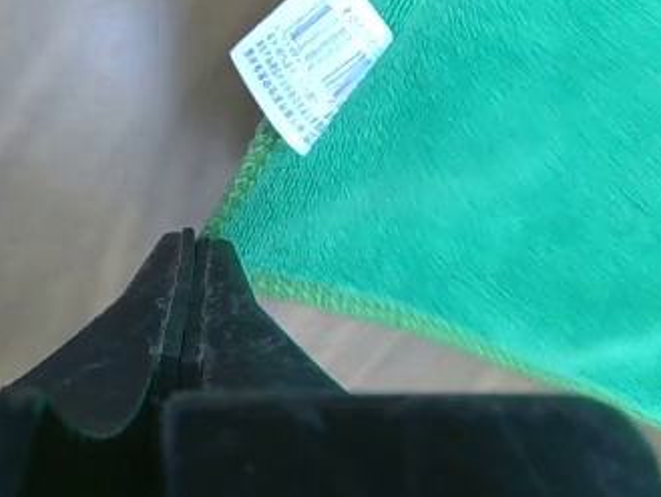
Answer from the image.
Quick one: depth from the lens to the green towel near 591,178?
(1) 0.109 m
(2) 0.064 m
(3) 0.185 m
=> 3
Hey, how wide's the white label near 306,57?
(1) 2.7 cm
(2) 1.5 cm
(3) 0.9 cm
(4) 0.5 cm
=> 1
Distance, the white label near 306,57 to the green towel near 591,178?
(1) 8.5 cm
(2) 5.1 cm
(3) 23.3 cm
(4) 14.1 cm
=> 1
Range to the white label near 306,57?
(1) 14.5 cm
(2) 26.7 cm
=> 1
